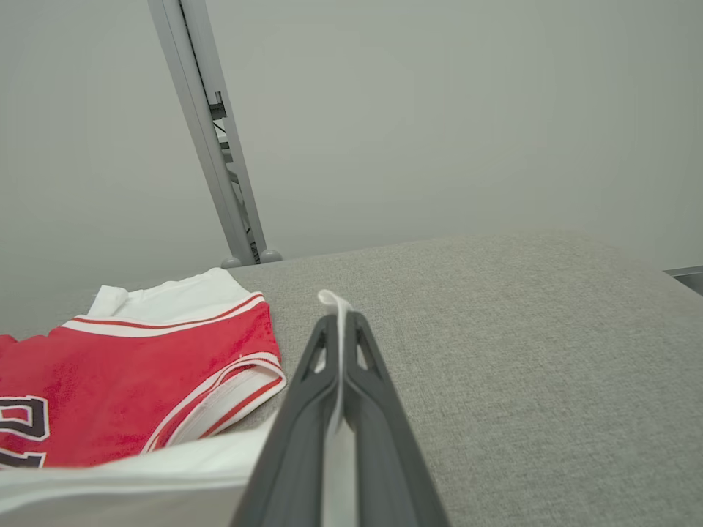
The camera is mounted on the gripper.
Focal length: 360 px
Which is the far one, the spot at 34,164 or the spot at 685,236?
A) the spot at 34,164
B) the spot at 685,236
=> B
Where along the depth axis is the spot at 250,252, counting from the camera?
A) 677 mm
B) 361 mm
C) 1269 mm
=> A
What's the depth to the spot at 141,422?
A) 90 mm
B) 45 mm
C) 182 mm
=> C
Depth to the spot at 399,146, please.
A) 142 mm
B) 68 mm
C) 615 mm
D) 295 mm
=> C
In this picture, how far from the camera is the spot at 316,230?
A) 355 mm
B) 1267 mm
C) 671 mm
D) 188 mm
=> C
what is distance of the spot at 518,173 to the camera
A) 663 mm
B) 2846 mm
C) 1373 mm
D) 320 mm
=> A
